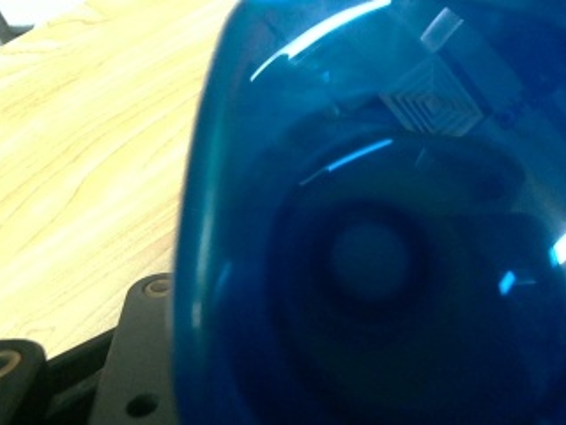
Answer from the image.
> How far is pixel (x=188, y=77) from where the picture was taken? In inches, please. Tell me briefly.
The range from the camera to pixel (x=188, y=77) is 9.9 inches.
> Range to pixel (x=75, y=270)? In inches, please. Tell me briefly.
Pixel (x=75, y=270) lies at roughly 8.2 inches from the camera.
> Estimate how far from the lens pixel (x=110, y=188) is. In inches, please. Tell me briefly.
Pixel (x=110, y=188) appears at a camera distance of 8.8 inches.
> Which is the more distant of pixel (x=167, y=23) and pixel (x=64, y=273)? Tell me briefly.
Of pixel (x=167, y=23) and pixel (x=64, y=273), the one with the larger depth is pixel (x=167, y=23).
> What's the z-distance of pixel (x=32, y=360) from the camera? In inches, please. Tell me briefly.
From where the picture was taken, pixel (x=32, y=360) is about 2.5 inches away.
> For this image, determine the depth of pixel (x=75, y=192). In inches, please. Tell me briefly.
The estimated depth of pixel (x=75, y=192) from the camera is 8.8 inches.
